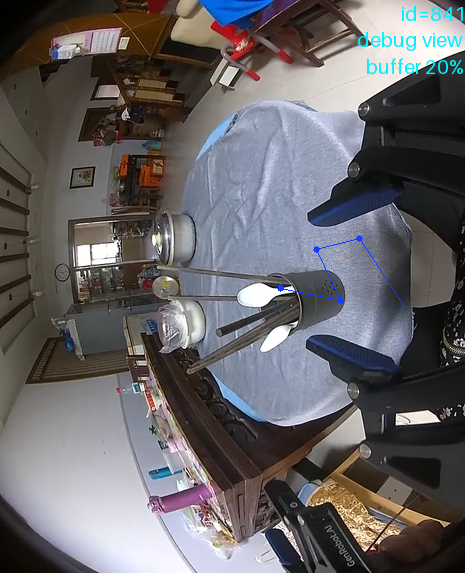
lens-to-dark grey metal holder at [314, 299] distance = 260mm
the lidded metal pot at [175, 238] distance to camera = 695mm
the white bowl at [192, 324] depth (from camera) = 715mm
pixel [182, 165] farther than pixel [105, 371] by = 474mm
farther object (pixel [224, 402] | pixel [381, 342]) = pixel [224, 402]
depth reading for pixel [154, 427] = 812mm
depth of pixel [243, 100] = 1376mm
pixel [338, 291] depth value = 292mm
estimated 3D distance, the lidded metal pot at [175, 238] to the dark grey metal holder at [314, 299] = 575mm
